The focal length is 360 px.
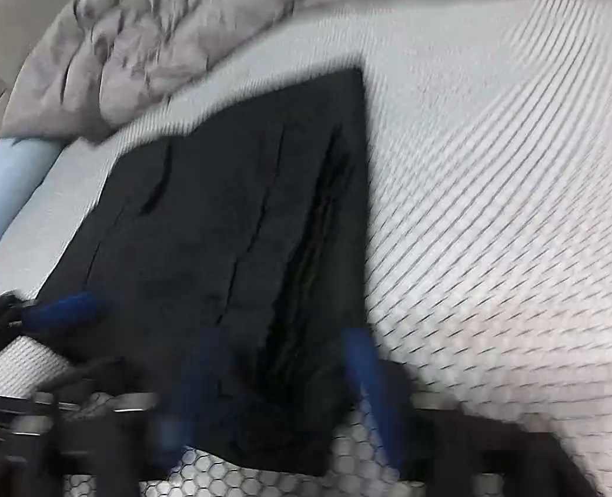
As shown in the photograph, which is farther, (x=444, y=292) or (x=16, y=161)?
(x=16, y=161)

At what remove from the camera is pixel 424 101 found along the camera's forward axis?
236mm

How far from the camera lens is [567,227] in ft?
0.435

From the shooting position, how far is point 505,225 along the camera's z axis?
0.152 meters

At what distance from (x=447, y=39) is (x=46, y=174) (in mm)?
907

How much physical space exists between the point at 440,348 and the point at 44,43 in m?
1.107

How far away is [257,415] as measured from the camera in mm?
114

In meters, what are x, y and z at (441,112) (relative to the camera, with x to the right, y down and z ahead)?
(0.094, -0.091, 0.221)

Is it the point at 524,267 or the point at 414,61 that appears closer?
the point at 524,267

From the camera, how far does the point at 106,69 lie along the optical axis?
0.592 m

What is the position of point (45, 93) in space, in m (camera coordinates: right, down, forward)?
(-0.625, -0.379, 0.645)

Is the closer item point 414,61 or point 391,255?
point 391,255

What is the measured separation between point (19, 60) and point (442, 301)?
1.667m

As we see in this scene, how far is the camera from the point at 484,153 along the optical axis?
18.4 cm

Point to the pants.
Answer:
(237, 221)

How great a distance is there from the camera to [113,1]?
642mm

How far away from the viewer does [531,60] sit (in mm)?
216

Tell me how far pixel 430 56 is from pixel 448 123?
0.112 metres
